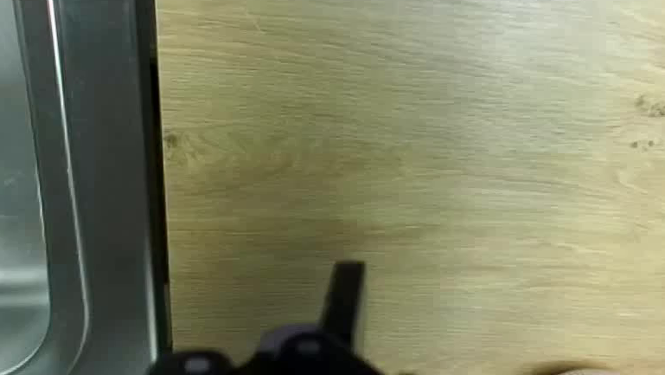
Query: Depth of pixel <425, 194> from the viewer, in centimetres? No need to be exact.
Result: 44
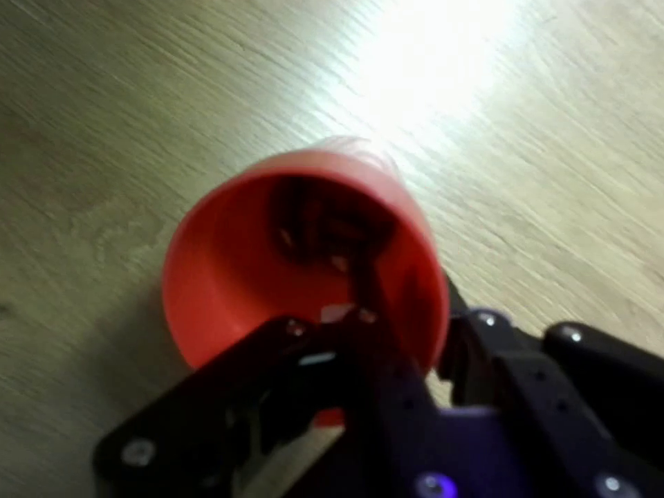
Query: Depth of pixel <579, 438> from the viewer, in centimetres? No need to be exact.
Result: 8
